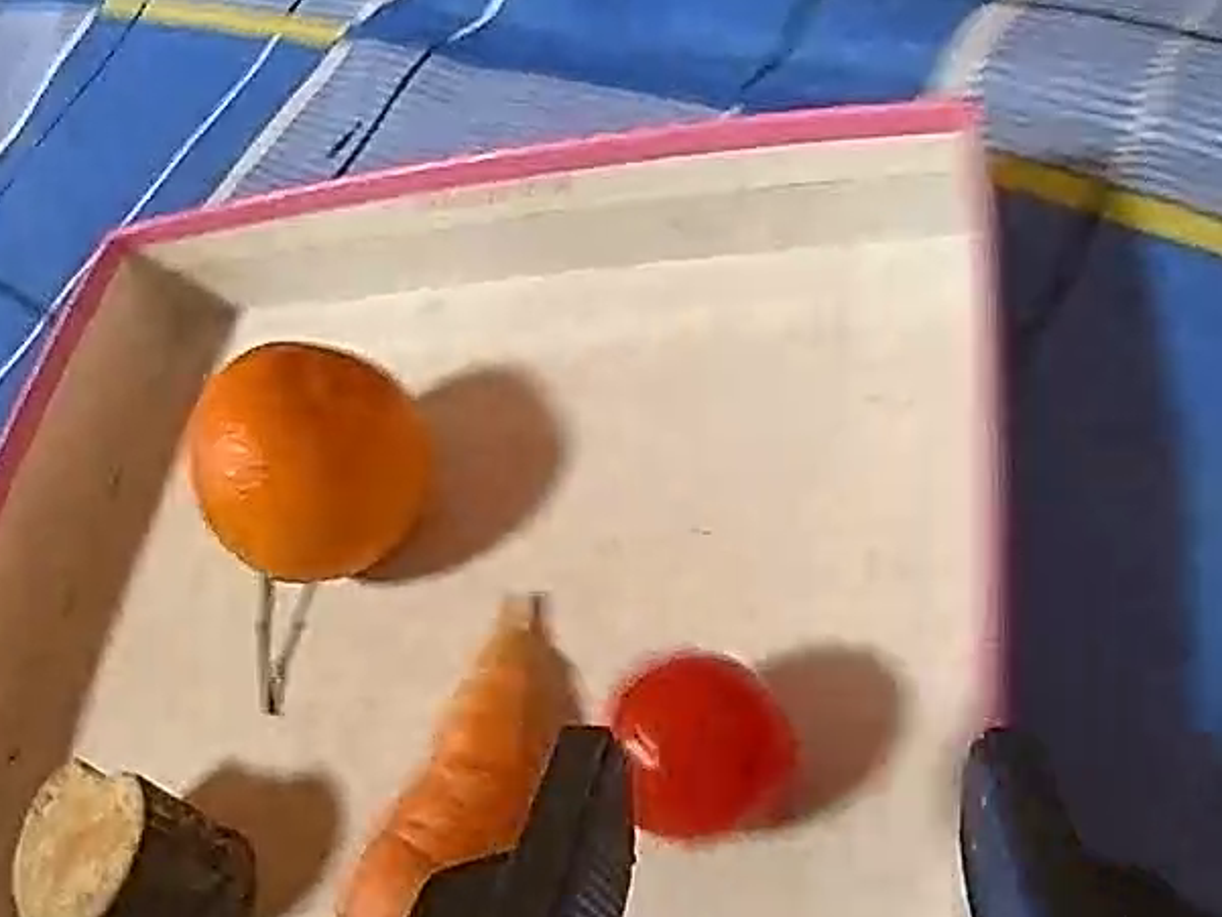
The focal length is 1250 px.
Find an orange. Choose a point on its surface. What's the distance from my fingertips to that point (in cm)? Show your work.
Where the fingertips would meet: at (803, 773), depth ~ 12.9 cm
Orange: at (308, 444), depth ~ 18.4 cm
Forward = object depth - fingertip depth = 18.4 - 12.9 = 5.5 cm
Right of the fingertips ~ -7.6 cm
Down from the fingertips ~ -3.4 cm
Distance = sqrt(forward**2 + right**2 + down**2) = sqrt(5.5**2 + (-7.6)**2 + (-3.4)**2) = 10.0 cm
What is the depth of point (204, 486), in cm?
18.9
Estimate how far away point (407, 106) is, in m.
0.291
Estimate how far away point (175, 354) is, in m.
0.254
